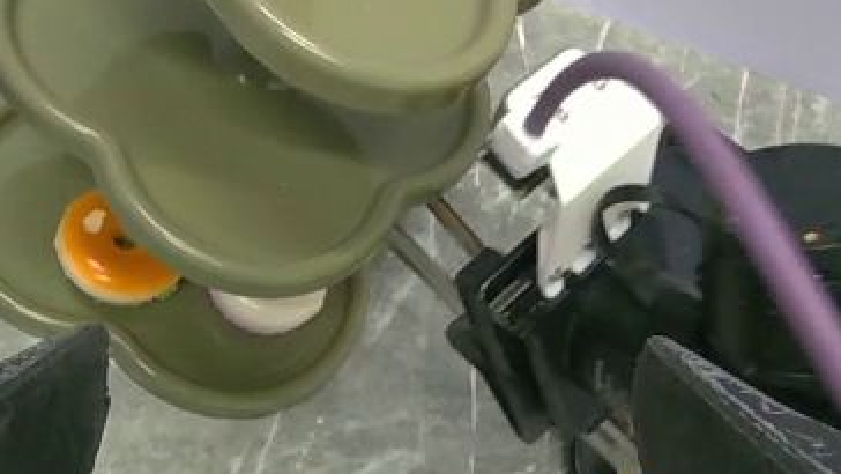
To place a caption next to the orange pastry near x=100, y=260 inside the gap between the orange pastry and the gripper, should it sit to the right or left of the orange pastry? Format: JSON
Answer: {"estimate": "right"}
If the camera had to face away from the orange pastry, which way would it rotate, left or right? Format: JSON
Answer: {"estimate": "right"}
